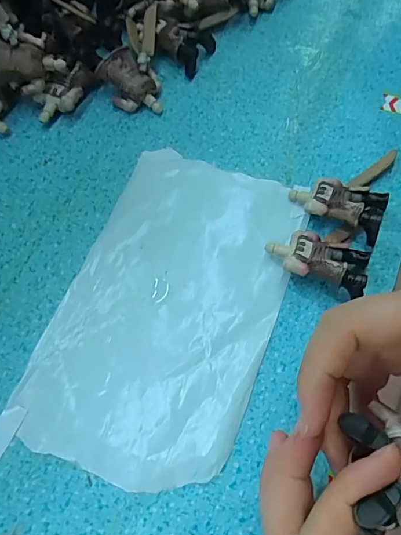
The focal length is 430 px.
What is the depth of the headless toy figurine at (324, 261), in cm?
25.9
